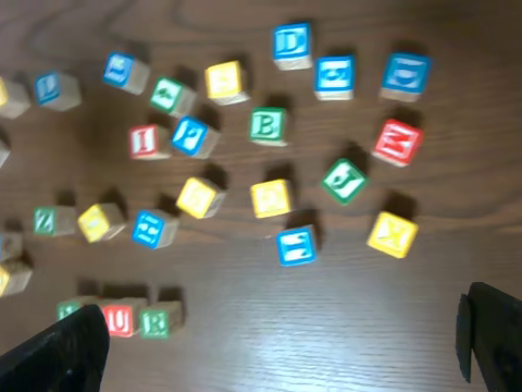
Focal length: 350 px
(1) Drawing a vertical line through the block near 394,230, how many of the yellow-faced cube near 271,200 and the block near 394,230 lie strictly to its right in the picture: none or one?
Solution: None.
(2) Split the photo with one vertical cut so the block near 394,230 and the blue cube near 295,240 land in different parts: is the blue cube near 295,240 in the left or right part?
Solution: Left.
